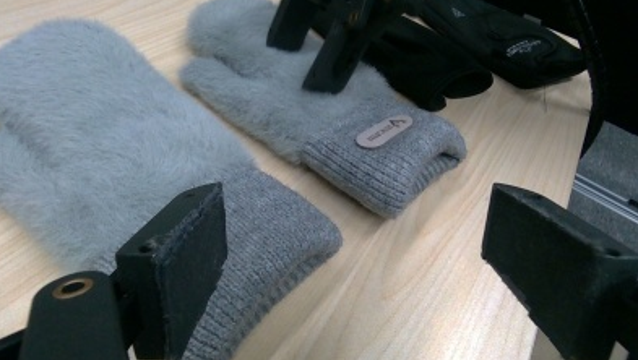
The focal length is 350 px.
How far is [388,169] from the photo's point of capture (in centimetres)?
17.0

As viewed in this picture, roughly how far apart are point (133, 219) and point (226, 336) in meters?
0.063

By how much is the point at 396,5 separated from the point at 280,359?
0.557 feet

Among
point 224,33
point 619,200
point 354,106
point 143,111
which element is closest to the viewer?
point 143,111

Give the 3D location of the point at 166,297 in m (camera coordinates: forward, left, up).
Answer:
(0.064, 0.028, -0.021)

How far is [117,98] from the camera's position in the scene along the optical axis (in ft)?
0.630

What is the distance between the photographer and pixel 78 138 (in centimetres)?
17.2

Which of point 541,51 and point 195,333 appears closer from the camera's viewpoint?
point 195,333

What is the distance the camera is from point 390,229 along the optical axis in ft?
0.625

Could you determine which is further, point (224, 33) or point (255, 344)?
point (224, 33)

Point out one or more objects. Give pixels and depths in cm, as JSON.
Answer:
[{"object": "small label", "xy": [383, 133], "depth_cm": 18.7}]

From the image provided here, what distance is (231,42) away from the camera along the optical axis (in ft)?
0.781

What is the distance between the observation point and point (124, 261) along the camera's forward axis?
6.3 centimetres

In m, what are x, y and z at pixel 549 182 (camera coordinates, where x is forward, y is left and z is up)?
(0.231, -0.154, -0.002)

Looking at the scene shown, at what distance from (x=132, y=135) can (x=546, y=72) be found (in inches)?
12.70

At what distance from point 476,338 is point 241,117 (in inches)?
6.73

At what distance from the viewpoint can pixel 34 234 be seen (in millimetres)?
157

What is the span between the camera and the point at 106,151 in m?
0.169
